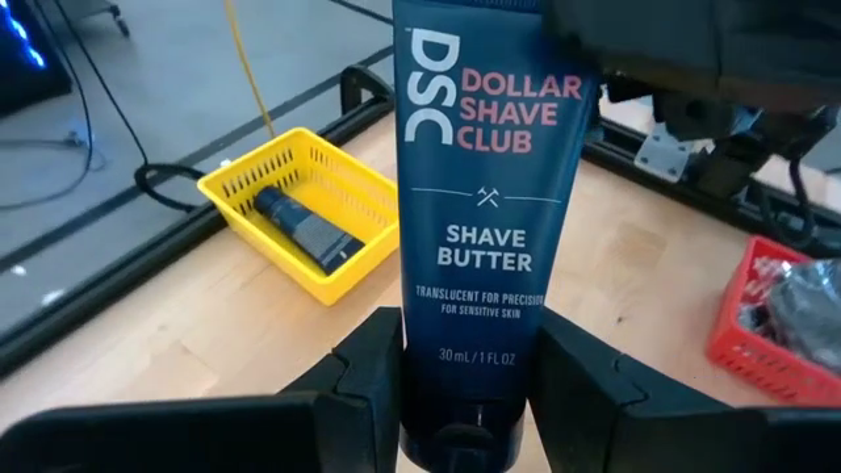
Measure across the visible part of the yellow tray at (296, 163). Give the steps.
Actual size: about 15.0 cm
Edge pixels: (249, 154), (380, 261)
Size in the image = sqrt((380 - 249)^2 + (261 - 154)^2) = 169 px
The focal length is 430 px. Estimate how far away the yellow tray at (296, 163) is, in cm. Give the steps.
Depth = focal length * actual size / size in the image = 430 * 15.0 / 169 = 38.2 cm
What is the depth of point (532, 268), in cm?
7.9
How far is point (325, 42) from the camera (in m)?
2.424
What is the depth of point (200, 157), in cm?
167.3
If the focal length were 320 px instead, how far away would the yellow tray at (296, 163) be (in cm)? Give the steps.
Depth = focal length * actual size / size in the image = 320 * 15.0 / 169 = 28.4 cm
